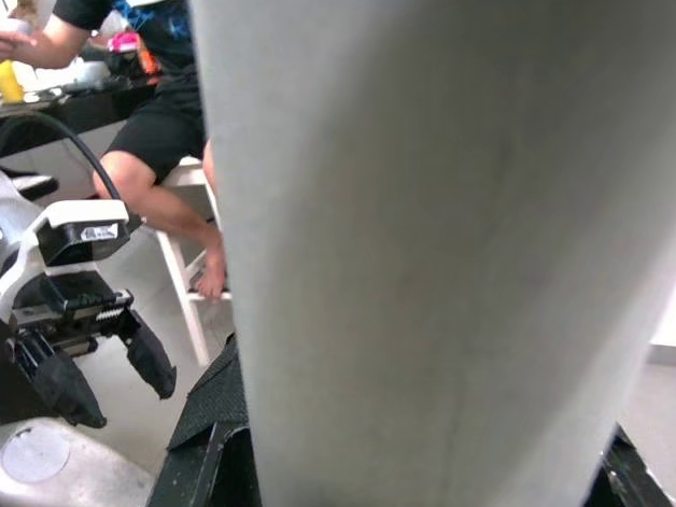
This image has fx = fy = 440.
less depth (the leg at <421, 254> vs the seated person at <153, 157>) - the leg
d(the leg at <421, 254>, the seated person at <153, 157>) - 1.000m
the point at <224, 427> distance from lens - 0.065m
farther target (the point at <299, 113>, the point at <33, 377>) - the point at <33, 377>
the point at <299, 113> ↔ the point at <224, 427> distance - 0.047m
